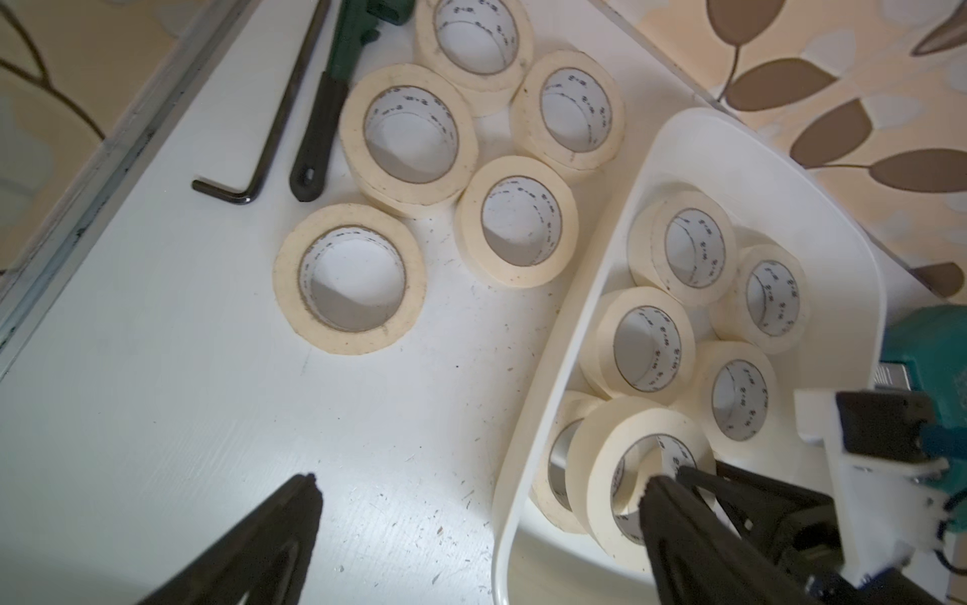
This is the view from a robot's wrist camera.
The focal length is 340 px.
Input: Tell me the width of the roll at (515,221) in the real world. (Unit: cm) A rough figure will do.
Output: 12
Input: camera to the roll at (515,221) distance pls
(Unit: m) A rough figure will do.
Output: 0.35
